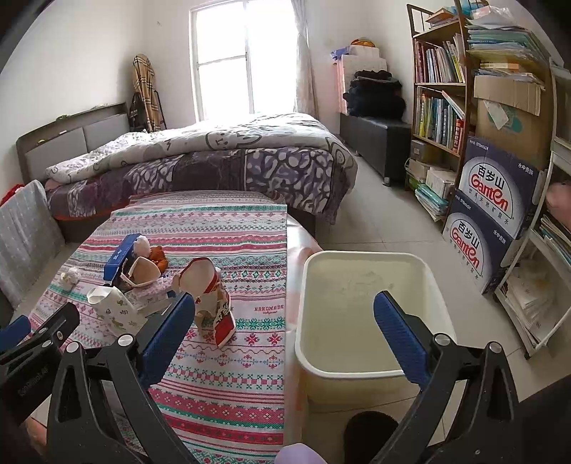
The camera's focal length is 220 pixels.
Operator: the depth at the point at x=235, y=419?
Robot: 16.8cm
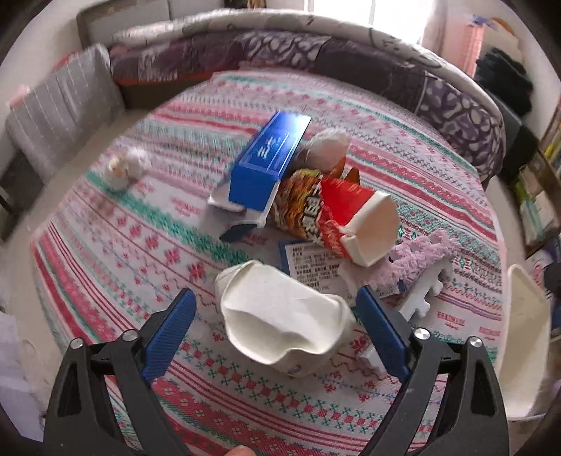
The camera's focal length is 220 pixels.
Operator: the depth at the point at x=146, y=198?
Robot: 20.9cm
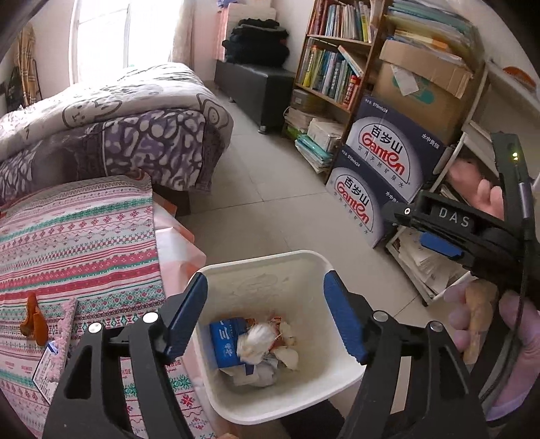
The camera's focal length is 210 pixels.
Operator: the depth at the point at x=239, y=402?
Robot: 29.0cm
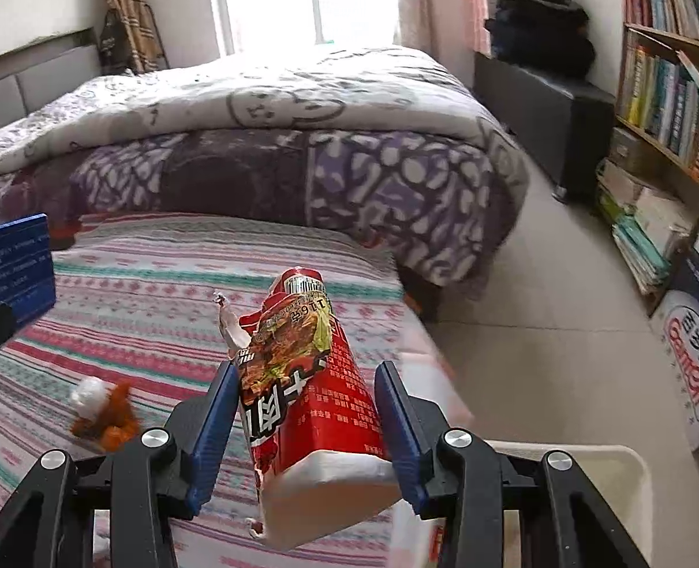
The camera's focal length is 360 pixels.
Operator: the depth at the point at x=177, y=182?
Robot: 54.4cm
